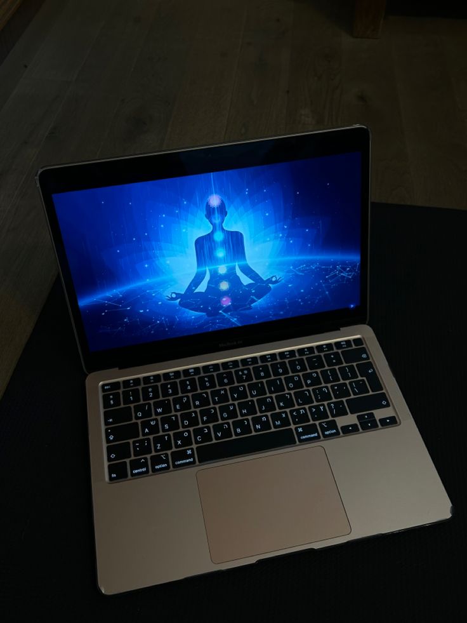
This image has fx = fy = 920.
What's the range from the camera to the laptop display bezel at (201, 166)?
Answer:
33.6 in
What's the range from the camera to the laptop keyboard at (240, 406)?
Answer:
34.9 in
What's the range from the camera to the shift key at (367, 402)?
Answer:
35.0 in
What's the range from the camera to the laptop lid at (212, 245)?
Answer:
34.9 in
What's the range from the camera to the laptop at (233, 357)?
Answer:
36.4 in
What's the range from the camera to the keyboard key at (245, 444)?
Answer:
34.1 in
